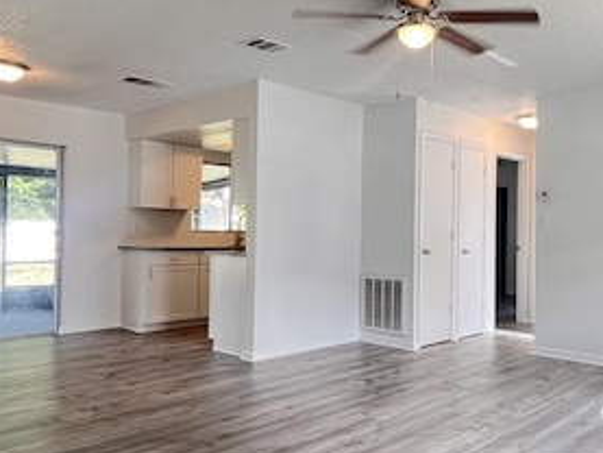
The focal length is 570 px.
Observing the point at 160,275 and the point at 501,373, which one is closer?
the point at 501,373

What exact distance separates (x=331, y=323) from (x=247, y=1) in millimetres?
3528

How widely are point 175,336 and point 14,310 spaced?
1.79 meters

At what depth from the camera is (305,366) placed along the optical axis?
16.5ft

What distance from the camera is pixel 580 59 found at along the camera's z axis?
13.3ft

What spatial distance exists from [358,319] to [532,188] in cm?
293

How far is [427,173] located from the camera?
5775 millimetres

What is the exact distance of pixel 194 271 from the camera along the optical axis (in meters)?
7.63

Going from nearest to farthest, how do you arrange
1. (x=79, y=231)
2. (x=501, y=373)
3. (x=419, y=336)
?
(x=501, y=373), (x=419, y=336), (x=79, y=231)

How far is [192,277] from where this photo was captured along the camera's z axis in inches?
300

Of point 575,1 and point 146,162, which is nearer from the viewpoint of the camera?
point 575,1

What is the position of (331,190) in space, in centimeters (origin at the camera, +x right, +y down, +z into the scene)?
(38, -38, 596)

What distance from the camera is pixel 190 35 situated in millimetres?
4162

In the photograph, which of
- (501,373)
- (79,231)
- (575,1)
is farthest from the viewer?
(79,231)

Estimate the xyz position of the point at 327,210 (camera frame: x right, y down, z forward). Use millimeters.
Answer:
(331, -172, 5919)

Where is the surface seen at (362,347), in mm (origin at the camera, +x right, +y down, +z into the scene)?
(687, 1253, 5855)

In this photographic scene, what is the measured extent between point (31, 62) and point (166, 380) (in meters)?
2.83

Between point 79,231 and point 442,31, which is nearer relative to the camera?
point 442,31

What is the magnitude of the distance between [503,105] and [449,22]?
2.90 metres

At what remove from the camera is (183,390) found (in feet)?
14.5

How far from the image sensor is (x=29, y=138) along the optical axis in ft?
22.1

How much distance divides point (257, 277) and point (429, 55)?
2.50m

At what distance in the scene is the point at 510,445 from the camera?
119 inches
